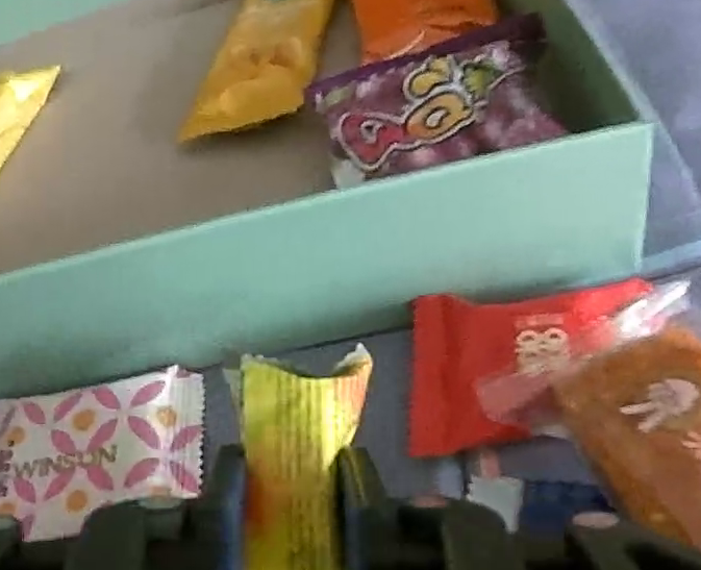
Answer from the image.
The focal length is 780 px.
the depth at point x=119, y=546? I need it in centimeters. 7.8 cm.
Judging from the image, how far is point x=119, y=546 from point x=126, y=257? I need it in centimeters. 13.0 cm.
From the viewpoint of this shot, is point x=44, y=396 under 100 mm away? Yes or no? No.
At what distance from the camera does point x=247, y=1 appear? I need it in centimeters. 35.4 cm.
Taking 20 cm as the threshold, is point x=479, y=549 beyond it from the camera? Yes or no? No.
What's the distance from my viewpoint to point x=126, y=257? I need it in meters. 0.197 m.
